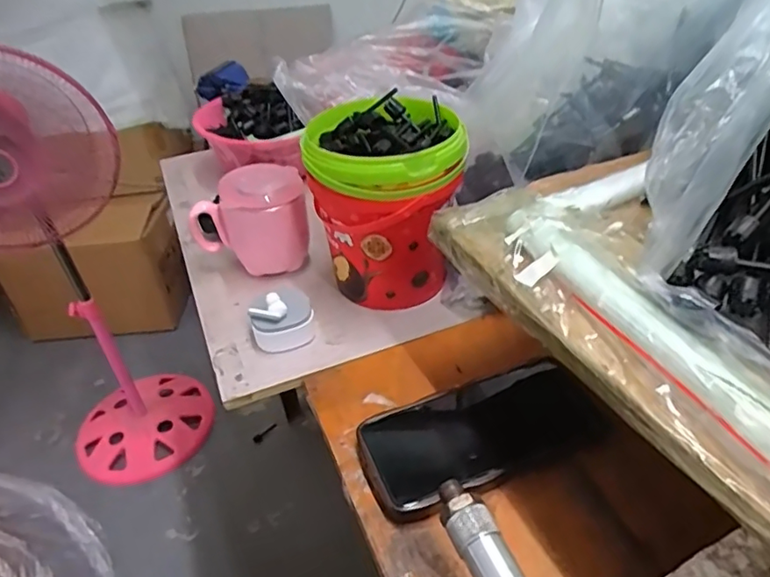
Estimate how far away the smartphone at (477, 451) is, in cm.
40.3
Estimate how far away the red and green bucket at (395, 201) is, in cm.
51.9
